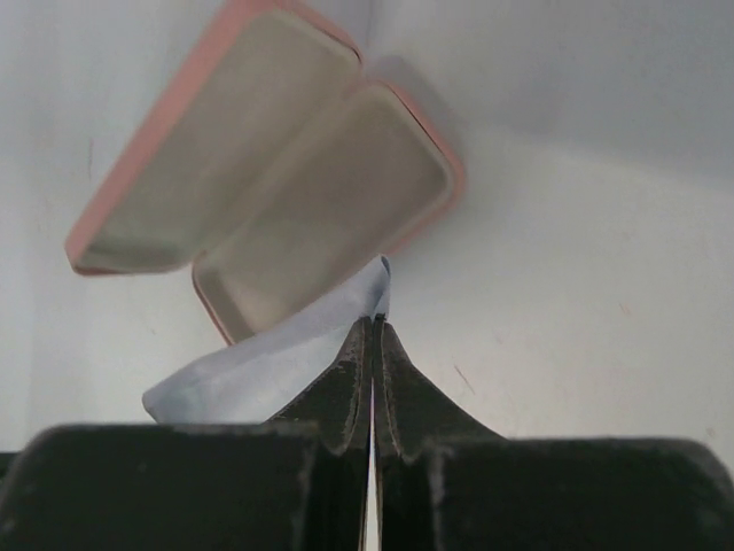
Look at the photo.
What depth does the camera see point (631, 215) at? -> 19.6 cm
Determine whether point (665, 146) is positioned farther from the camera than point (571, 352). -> no
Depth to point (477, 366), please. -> 23.6 cm
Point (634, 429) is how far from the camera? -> 20.8 cm
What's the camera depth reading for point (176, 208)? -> 23.9 cm
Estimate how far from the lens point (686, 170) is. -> 18.5 cm
